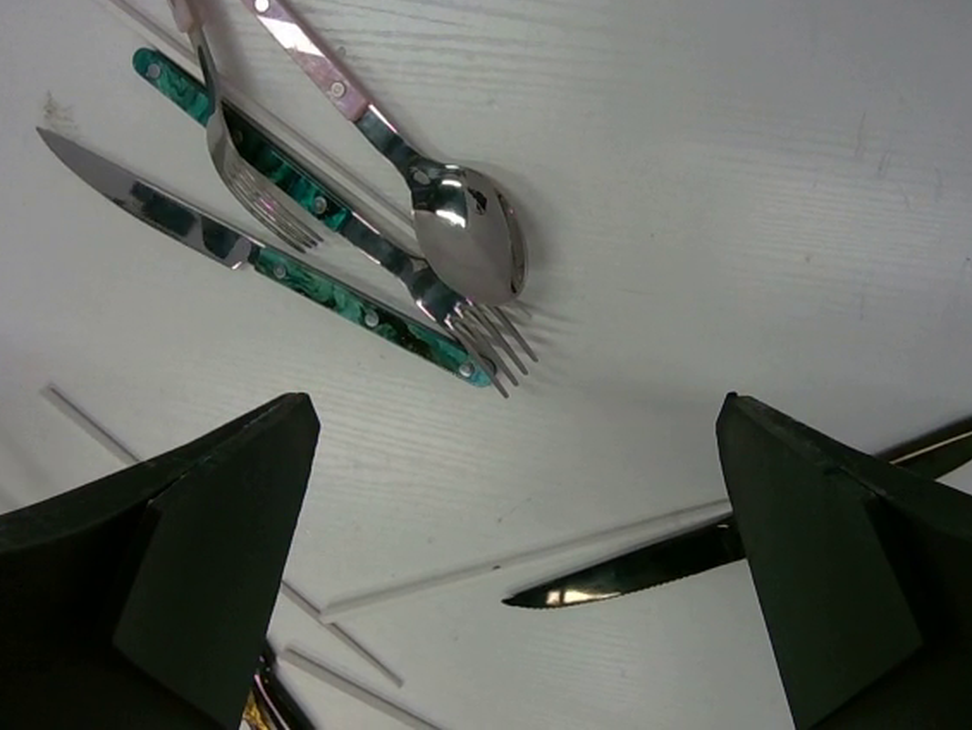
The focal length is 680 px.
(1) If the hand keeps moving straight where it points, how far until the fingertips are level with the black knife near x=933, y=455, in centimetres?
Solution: Along the tool axis, the black knife near x=933, y=455 sits beyond the tool tip by 4.9 centimetres.
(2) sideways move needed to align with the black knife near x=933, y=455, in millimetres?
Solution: The TCP must translate sideways to align with the black knife near x=933, y=455, by 164 millimetres to the right.
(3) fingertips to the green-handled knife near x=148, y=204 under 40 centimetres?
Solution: Yes
